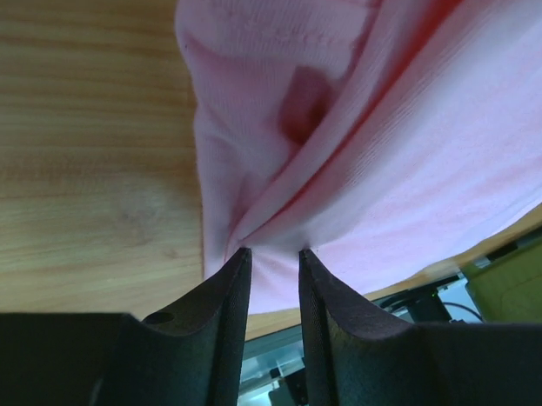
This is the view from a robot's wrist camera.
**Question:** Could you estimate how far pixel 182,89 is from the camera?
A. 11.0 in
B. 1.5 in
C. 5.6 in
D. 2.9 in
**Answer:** D

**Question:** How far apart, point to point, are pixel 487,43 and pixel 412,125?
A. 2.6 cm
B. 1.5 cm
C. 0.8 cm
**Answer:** A

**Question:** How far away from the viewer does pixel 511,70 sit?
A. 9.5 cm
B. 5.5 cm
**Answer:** A

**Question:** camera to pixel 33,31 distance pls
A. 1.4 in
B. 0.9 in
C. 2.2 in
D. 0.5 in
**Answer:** C

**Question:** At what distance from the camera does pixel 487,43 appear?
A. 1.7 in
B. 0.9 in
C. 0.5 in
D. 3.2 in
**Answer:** D

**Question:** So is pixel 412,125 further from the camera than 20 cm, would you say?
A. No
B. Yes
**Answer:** A

